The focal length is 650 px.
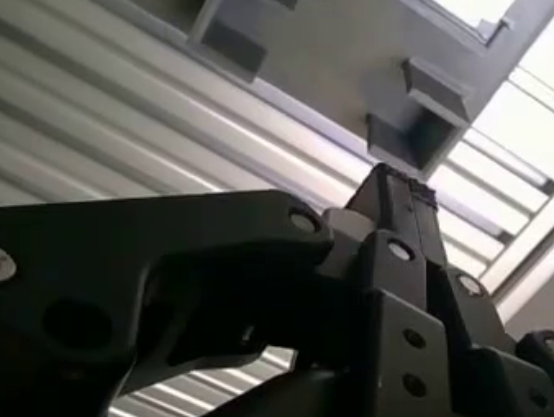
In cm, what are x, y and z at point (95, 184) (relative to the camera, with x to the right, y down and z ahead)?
(-9.9, -1.3, 37.9)

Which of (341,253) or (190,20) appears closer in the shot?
(341,253)

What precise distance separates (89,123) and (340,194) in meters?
0.139

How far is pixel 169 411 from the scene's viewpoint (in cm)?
46.6

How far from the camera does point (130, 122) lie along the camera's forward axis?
0.357 m

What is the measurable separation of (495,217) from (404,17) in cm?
12.9

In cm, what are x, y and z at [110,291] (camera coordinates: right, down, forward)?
(-1.9, 1.0, 7.7)

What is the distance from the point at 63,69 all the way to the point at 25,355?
1.000 ft

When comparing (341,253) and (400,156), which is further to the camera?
(400,156)

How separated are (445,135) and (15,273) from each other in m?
0.251

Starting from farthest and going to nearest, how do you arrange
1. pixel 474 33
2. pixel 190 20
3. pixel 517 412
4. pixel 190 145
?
pixel 190 145 → pixel 190 20 → pixel 474 33 → pixel 517 412

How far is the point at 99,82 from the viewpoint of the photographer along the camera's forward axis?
1.144 ft

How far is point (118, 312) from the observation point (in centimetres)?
7.4

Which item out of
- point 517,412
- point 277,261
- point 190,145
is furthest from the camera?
point 190,145

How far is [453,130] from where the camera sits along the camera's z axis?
29.2 centimetres

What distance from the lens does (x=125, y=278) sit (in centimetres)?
8.0

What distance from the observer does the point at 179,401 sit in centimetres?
46.0

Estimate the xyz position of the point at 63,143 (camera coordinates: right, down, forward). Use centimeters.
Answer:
(-11.3, -3.4, 36.8)

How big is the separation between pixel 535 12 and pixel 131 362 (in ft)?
0.932

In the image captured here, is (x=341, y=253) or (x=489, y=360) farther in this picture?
(x=341, y=253)

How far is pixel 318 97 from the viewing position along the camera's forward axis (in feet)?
1.085

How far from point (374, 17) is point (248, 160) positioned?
0.104m

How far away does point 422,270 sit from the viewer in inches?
4.45
